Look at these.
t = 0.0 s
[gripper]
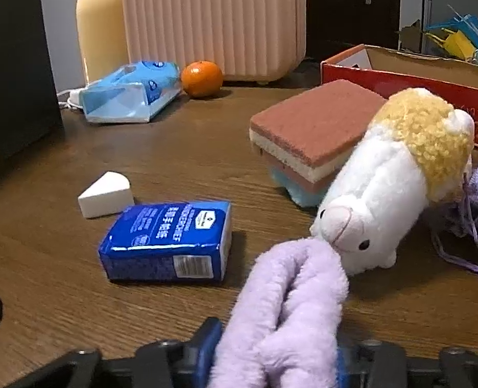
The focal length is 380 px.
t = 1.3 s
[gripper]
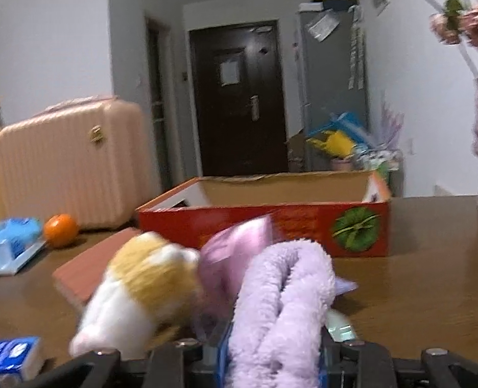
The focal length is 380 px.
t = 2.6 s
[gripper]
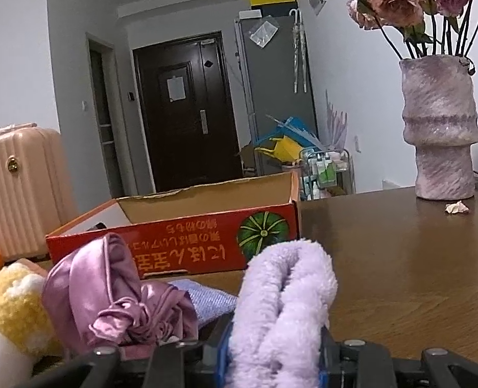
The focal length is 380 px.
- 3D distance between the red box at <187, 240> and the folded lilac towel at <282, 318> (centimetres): 32.5
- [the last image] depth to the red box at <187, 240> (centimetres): 42.8
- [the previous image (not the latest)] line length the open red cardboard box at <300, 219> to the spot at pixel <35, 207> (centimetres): 53.7
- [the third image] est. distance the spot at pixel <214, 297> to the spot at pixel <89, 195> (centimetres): 312.3
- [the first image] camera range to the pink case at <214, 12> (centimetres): 56.5
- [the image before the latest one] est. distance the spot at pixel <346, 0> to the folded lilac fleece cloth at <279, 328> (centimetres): 342.8
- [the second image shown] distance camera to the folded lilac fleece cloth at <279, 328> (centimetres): 10.7
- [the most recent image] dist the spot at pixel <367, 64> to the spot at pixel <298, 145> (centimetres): 116.9
